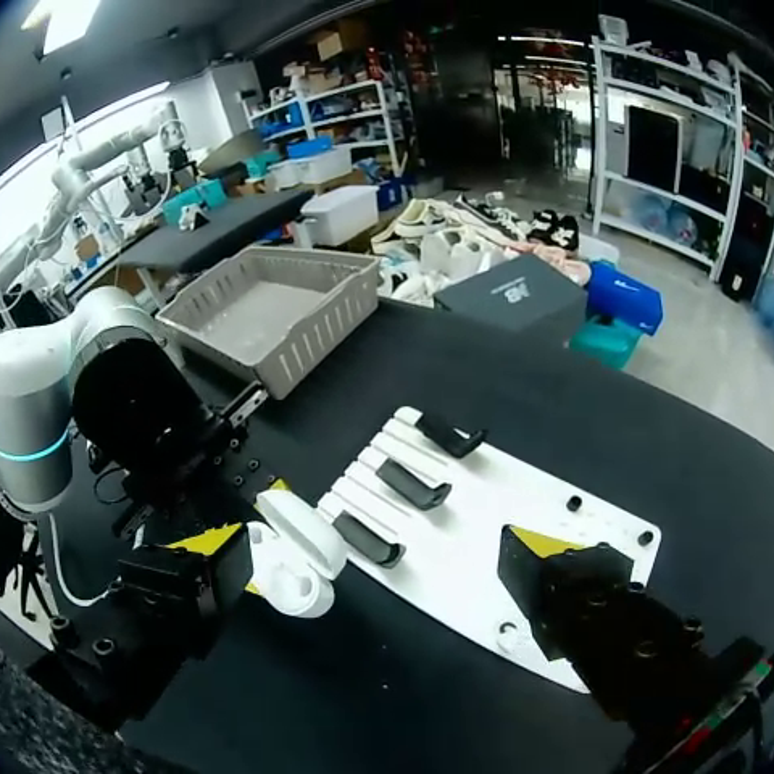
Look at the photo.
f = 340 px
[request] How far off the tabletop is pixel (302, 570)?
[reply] Its height is 6.2 inches.
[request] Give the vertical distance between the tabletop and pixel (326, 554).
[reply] It's 6.5 inches up.
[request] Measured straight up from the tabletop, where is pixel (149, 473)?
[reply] Its height is 6.4 inches.
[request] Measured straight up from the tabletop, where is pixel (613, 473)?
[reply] Its height is 0.0 inches.
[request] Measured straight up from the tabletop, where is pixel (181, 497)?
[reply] Its height is 6.1 inches.
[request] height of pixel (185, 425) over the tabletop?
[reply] Its height is 6.5 inches.
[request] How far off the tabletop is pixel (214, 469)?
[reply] Its height is 6.0 inches.
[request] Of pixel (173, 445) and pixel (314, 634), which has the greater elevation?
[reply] It's pixel (173, 445).
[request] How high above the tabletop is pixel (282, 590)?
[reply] It's 6.2 inches up.
